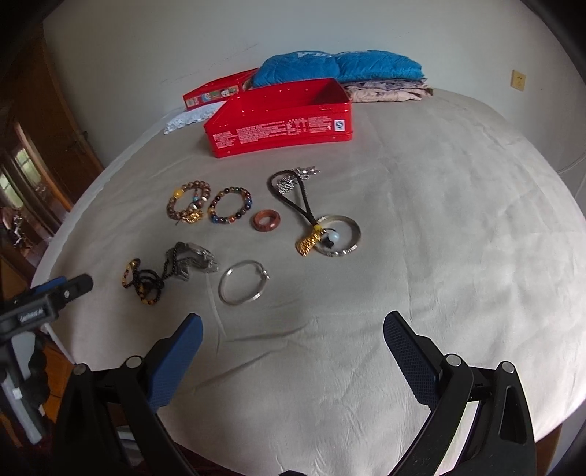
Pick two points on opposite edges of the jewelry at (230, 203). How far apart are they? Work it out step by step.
Actual size: about 5.8 cm
Endpoints: (210, 217), (249, 192)
Size in the image = sqrt((249 - 210)^2 + (217 - 192)^2) = 46 px
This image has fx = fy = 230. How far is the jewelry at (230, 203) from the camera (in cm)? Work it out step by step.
Depth = focal length * actual size / size in the image = 230 * 5.8 / 46 = 29.0 cm
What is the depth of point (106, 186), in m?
0.454
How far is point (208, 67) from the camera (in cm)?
66.4
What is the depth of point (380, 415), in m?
0.119
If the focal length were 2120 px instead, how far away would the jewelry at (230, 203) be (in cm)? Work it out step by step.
Depth = focal length * actual size / size in the image = 2120 * 5.8 / 46 = 267.3 cm
